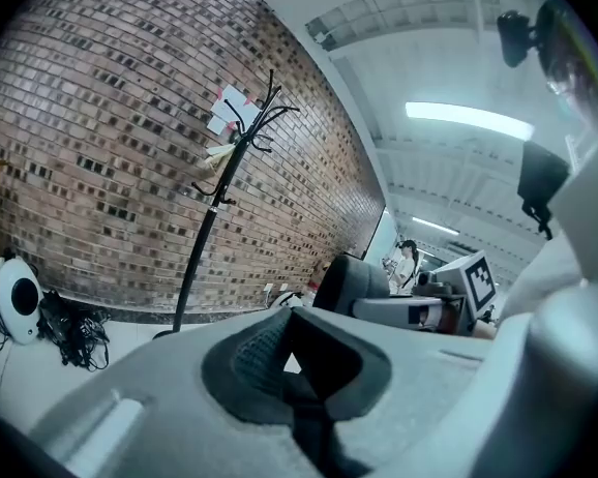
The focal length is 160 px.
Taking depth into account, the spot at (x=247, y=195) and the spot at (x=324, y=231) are one hundred eleven centimetres apart.
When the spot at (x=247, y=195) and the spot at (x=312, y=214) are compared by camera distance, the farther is the spot at (x=312, y=214).
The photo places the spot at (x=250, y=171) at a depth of one hundred centimetres.
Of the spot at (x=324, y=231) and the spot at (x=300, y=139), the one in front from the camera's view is the spot at (x=300, y=139).
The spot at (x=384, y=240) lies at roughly two hundred centimetres from the camera.
